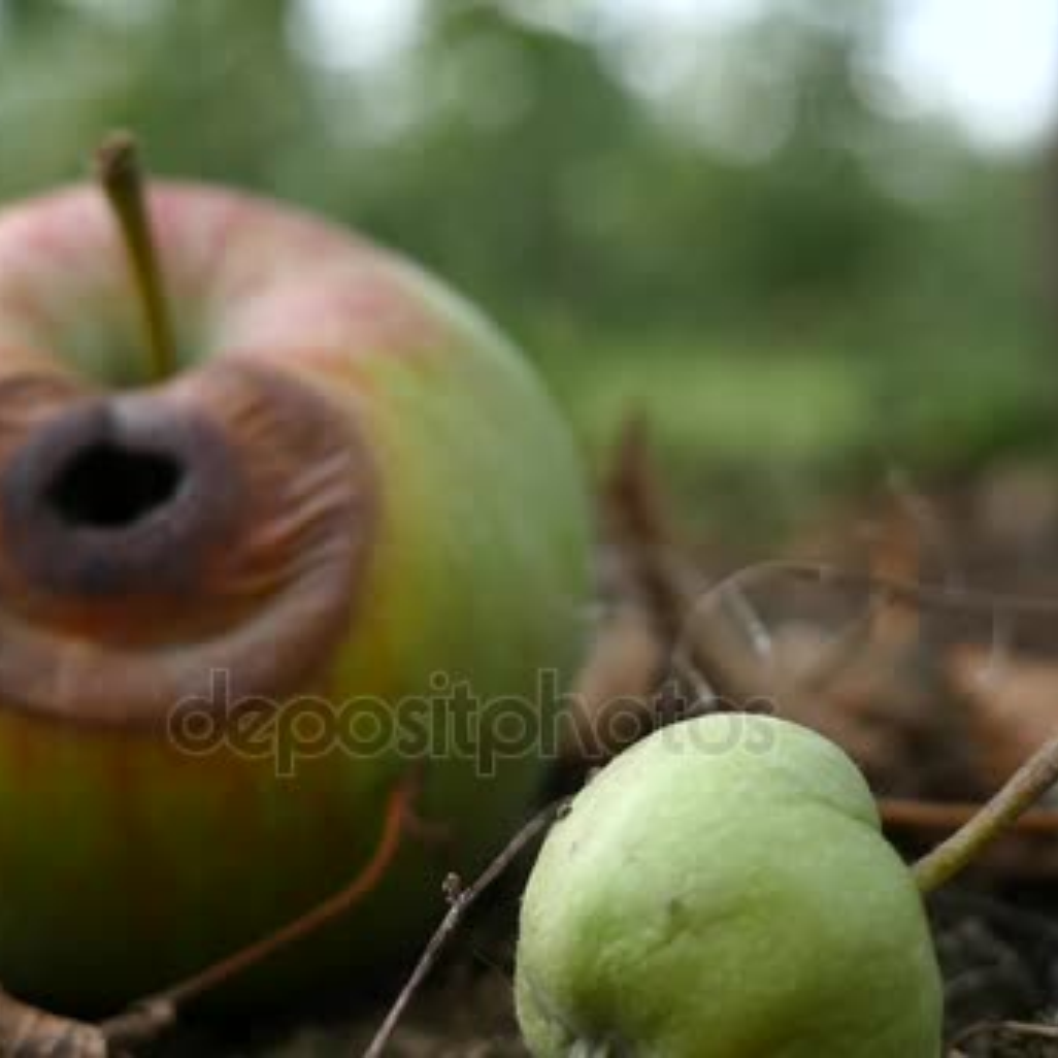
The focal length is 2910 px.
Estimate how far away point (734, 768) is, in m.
0.187
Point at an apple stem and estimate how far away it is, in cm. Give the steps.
Pixel: (137, 245)
Edges: (112, 134), (168, 375)
Size in pixels = √((168 − 112)² + (375 − 134)²) = 247 px
Real size ≈ 2.1 cm
Distance from the camera = focal length × real size / size in pixels = 2910 × 2.1 / 247 = 24.7 cm
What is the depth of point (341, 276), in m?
0.259
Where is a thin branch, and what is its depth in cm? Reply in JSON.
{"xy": [1056, 604], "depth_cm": 23.6}
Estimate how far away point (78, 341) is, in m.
0.255
